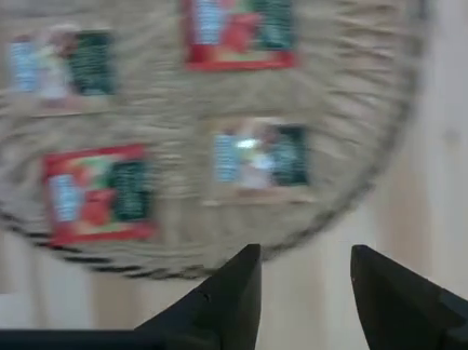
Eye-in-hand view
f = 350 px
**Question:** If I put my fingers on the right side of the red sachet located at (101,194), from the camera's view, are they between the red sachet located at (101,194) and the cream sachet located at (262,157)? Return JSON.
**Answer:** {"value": "yes"}

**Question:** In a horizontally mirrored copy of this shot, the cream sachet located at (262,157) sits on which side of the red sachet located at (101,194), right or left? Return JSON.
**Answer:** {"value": "left"}

